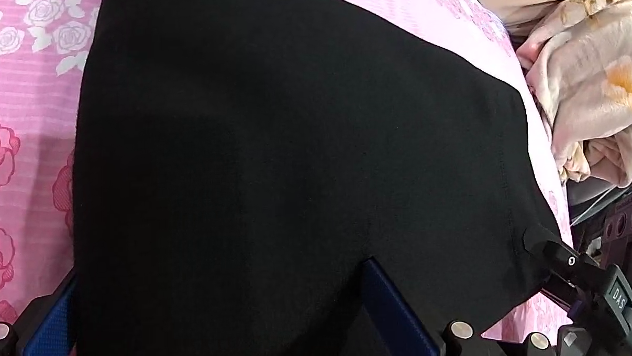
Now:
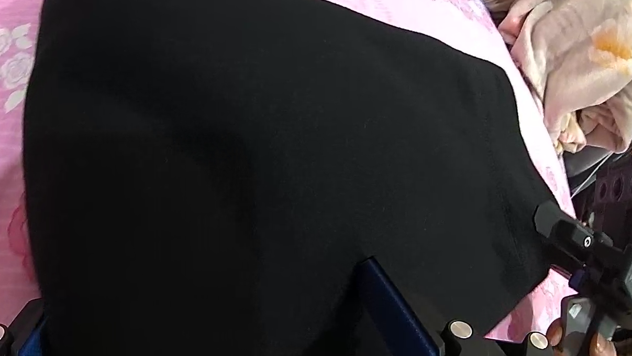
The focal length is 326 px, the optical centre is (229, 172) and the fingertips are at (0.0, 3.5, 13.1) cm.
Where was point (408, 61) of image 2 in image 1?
[431, 73]
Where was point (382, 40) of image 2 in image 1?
[408, 50]
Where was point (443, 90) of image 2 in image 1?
[465, 108]
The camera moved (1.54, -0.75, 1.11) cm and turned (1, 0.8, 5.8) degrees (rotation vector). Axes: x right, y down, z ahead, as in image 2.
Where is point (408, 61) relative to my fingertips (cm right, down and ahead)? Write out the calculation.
Match in image 1: (431, 73)
Lens distortion: too large to triangulate
Depth by eye ≈ 14.8 cm
Right of the camera ≈ 9.6 cm
Down from the camera ≈ -5.9 cm
From the fingertips = (right, down, depth) - fingertips = (9.6, -5.9, 14.8) - (0.0, 3.5, 13.1) = (9.6, -9.4, 1.7) cm
Would the fingertips close on that exact spot? no
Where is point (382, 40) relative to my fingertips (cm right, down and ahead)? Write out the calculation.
Match in image 1: (408, 50)
Lens distortion: too large to triangulate
Depth by eye ≈ 14.5 cm
Right of the camera ≈ 7.9 cm
Down from the camera ≈ -6.8 cm
From the fingertips = (right, down, depth) - fingertips = (7.9, -6.8, 14.5) - (0.0, 3.5, 13.1) = (7.9, -10.3, 1.4) cm
Would the fingertips close on that exact spot? no
